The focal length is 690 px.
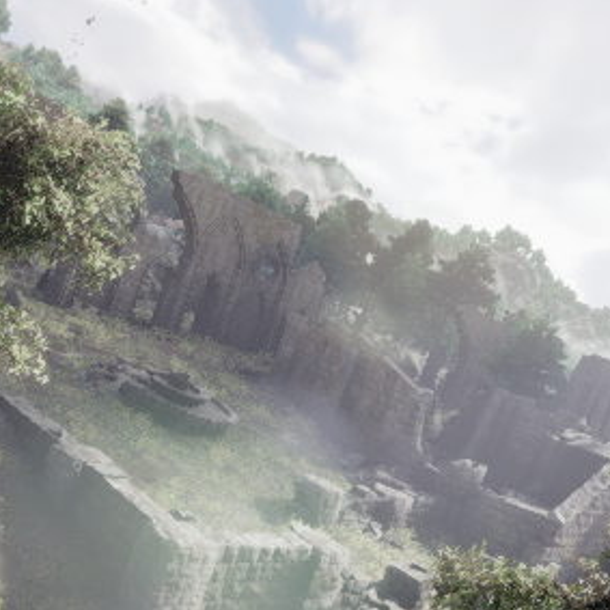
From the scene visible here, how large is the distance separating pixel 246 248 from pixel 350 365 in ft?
41.4

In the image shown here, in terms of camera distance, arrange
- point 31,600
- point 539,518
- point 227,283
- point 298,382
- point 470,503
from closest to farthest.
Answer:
point 31,600
point 539,518
point 470,503
point 298,382
point 227,283

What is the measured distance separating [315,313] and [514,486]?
1959 centimetres

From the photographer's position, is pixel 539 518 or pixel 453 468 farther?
pixel 453 468

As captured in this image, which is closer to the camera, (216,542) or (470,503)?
(216,542)

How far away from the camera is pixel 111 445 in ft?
77.8

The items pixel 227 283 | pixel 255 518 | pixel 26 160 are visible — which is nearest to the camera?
pixel 26 160

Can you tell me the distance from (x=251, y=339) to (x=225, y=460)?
22.1 metres

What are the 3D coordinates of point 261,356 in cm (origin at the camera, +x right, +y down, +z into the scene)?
(-287, 386, 4791)

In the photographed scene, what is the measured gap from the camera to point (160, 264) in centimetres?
6076

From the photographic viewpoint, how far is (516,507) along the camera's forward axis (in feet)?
98.8

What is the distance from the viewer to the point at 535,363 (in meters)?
47.0

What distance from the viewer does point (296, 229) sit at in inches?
1938

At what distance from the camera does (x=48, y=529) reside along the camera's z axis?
17034mm

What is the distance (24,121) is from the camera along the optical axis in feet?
29.8

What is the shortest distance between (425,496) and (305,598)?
46.5 ft

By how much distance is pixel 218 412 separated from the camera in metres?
31.5

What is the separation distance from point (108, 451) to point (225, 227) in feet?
81.7

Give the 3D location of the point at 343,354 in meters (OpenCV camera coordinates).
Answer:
(2.31, 3.04, 39.20)

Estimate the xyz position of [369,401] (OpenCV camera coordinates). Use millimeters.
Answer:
(3642, 5535, 37513)

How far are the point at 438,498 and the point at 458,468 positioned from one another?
6.59 feet

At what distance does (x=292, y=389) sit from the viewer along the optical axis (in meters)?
41.8

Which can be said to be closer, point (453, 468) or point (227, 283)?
point (453, 468)
